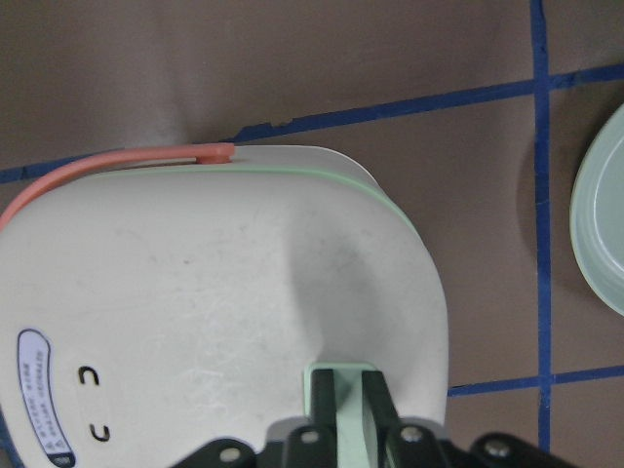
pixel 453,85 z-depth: 31.2 cm
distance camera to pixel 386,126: 32.1 cm
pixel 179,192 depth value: 16.1 cm
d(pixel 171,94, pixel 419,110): 17.6 cm
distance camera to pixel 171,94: 31.9 cm
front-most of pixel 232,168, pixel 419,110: Pixel 232,168
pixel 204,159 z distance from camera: 18.9 cm
